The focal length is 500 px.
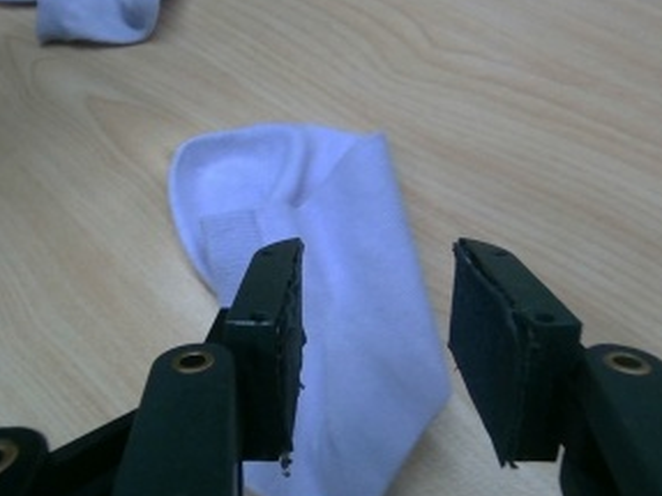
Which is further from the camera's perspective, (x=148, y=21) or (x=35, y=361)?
(x=148, y=21)

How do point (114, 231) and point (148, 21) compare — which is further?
point (148, 21)

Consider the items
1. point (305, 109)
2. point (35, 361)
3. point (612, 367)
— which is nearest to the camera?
point (612, 367)

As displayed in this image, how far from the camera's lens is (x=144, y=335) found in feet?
0.53

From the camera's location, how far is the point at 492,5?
24.0cm

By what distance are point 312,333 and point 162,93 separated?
0.441ft

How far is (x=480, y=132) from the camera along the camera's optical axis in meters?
0.20

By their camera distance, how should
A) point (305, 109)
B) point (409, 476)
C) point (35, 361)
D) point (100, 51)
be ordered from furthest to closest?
point (100, 51), point (305, 109), point (35, 361), point (409, 476)

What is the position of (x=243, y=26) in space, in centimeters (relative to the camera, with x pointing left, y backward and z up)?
(4.3, -24.3, 10.8)

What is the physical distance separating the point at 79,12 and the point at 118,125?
2.97 inches

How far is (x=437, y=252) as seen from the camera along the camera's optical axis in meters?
0.17

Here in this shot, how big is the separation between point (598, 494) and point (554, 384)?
0.048 feet

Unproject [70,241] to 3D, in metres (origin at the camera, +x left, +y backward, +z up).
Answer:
(0.095, -0.184, 0.003)

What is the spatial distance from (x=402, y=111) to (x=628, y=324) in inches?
4.51

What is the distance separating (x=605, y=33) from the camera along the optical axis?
0.23m

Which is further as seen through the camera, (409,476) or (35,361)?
(35,361)

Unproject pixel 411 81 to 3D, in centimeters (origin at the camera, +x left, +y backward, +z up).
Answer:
(-3.5, -21.6, 7.2)

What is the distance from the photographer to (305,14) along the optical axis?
24.5 centimetres

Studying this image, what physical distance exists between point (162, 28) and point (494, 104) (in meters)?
0.16

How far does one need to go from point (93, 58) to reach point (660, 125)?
0.820ft

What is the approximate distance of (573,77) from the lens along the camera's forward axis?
0.21 m

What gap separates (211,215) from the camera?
17.8 centimetres

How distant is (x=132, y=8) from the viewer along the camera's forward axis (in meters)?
0.24
